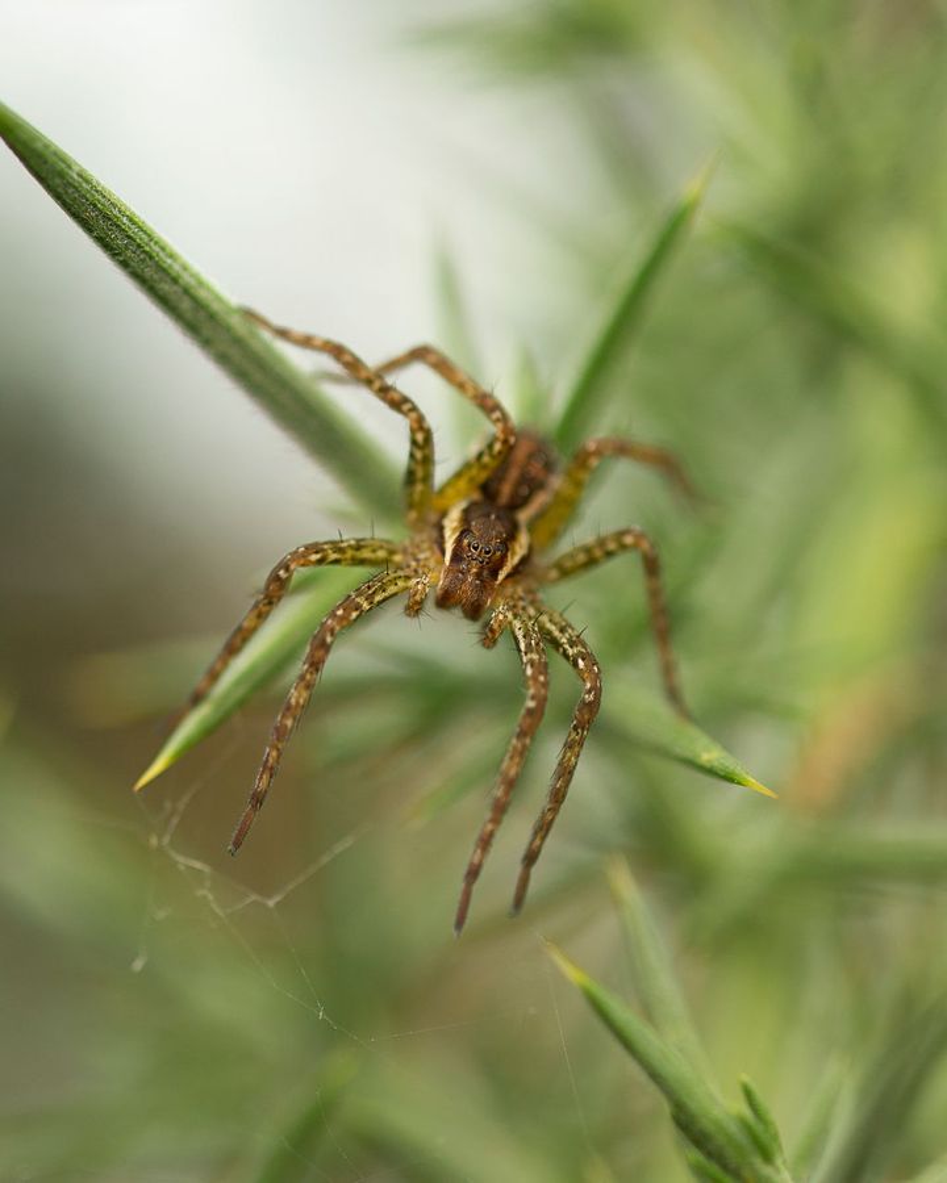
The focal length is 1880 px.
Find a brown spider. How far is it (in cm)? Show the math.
Pixel: (467, 577)
Edge pixels: (457, 929), (472, 383)
Size in pixels = √((472 − 457)² + (929 − 383)²) = 546 px
Actual size ≈ 1.7 cm
Distance from the camera = focal length × actual size ÷ size in pixels = 1880 × 1.7 ÷ 546 = 5.9 cm
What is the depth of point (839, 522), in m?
0.065
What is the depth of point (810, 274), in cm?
5.7
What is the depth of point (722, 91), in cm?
6.4
